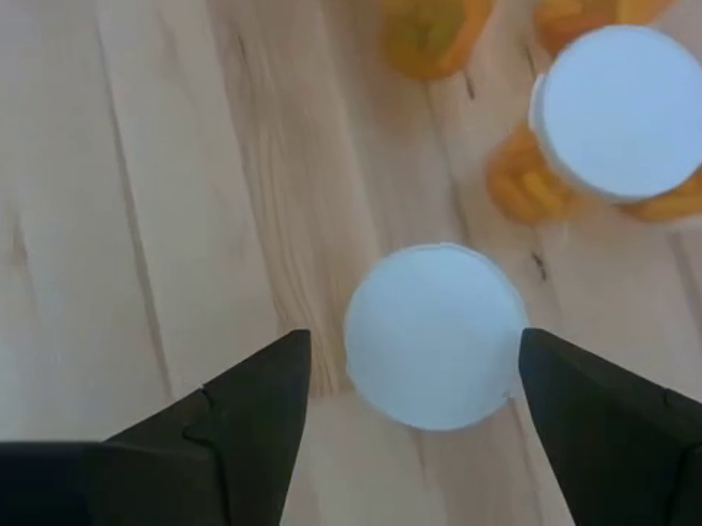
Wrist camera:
After rotating this photo by 180 degrees, is the round white cap at pixel [622, 114] to the right or left of the bottle at pixel [433, 28]? Answer in JSON. Answer: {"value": "left"}
If the gripper moved sideways into the round white cap at pixel [622, 114], which side of the gripper, right or left, would lead into the contact, as the camera sees it? Answer in JSON. Answer: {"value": "right"}
